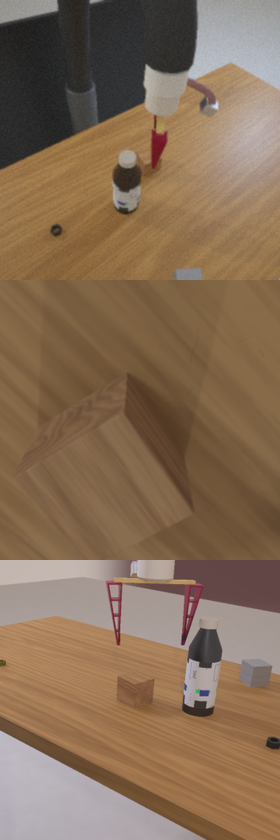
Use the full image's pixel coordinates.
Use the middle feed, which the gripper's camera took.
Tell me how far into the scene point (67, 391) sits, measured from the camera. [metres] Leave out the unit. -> 0.209
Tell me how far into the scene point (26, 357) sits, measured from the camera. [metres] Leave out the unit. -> 0.204
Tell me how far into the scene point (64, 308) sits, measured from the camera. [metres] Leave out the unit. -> 0.196
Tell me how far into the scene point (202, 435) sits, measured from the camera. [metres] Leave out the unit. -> 0.216
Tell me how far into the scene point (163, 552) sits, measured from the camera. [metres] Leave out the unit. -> 0.238
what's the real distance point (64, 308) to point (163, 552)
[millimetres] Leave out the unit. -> 119
